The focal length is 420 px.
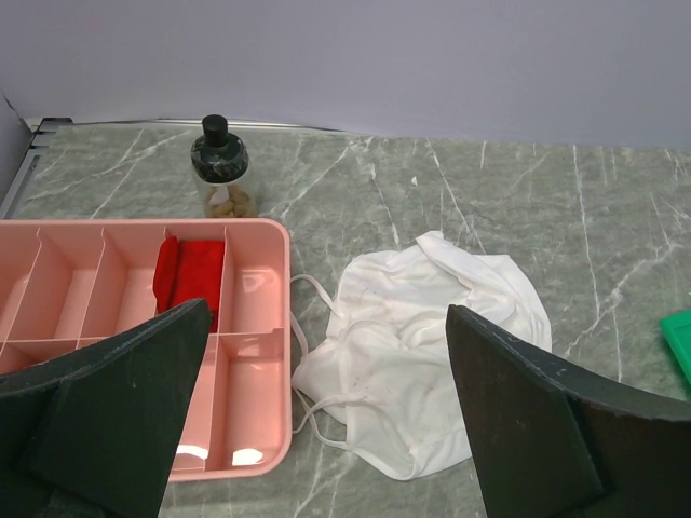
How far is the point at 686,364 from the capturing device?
0.443 m

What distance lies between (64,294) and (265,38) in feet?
1.238

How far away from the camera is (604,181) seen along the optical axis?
62.8 centimetres

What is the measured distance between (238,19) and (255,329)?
1.201ft

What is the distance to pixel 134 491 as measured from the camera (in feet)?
0.323

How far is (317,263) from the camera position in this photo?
505 millimetres

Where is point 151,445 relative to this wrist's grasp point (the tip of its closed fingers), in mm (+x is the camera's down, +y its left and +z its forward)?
(29, 43, -43)

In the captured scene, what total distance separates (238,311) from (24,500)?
15.53 inches

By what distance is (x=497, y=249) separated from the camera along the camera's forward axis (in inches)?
21.26

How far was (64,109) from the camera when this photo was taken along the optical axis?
0.596 meters

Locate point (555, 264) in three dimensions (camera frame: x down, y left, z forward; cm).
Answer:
(0.4, -26.9, 53.6)

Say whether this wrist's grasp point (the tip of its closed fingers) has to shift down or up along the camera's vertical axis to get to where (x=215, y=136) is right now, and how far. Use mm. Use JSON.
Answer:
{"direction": "up", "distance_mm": 142}

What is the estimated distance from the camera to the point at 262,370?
0.425m

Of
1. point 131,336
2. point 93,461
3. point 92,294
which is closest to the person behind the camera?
point 93,461

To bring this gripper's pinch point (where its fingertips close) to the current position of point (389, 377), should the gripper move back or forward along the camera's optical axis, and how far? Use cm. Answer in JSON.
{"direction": "forward", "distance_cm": 25.9}

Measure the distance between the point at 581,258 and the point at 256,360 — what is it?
1.401 ft

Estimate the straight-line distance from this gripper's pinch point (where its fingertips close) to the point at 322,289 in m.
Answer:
0.331

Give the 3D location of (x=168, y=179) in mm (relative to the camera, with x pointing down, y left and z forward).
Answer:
(-108, 231, 554)

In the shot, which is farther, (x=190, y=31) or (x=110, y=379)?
(x=190, y=31)

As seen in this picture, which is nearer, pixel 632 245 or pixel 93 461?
pixel 93 461

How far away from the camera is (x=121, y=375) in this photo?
9.1cm

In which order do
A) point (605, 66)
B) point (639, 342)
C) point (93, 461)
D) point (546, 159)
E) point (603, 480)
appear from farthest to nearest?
point (546, 159)
point (605, 66)
point (639, 342)
point (93, 461)
point (603, 480)

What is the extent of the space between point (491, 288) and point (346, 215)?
0.201m

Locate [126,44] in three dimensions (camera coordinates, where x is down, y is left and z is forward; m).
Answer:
(-0.271, 0.271, 0.521)

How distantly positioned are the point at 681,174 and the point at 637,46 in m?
0.234

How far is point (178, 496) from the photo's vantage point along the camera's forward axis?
36.4 cm

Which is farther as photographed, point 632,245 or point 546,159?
point 546,159
